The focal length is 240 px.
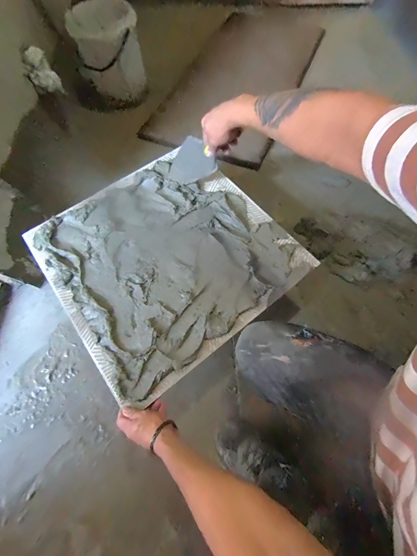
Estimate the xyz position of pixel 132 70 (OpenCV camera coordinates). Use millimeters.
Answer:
(-354, -968, 1134)

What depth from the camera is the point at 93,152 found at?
1048 millimetres

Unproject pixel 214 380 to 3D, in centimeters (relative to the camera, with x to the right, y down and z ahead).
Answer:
(1.9, 31.3, 73.6)

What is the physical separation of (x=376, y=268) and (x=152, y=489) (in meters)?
0.929

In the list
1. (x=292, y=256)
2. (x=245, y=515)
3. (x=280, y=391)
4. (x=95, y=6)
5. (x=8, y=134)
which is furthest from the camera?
(x=95, y=6)

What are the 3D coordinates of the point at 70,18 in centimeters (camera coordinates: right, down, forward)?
(-54.3, -102.0, 95.4)

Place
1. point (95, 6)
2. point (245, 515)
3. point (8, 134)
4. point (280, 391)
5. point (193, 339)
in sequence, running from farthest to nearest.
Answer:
point (95, 6) > point (8, 134) > point (193, 339) > point (280, 391) > point (245, 515)

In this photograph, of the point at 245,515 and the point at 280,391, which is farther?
the point at 280,391

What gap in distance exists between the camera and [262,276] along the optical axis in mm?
629

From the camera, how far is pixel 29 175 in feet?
2.853

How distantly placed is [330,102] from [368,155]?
91 mm

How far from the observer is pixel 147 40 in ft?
3.682

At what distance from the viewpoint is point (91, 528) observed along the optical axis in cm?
62.0

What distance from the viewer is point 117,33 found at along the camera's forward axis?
1010 mm

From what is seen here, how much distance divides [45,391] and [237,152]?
1105 millimetres

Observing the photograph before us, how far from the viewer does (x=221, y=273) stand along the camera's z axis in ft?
2.076

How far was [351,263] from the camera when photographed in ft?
2.699

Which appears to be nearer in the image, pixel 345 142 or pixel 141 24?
pixel 345 142

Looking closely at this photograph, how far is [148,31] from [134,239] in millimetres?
1132

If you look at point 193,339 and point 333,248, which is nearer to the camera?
point 193,339

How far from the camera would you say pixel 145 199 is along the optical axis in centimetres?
71.8

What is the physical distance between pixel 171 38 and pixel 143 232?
1186 millimetres

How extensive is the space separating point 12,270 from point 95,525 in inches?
29.77
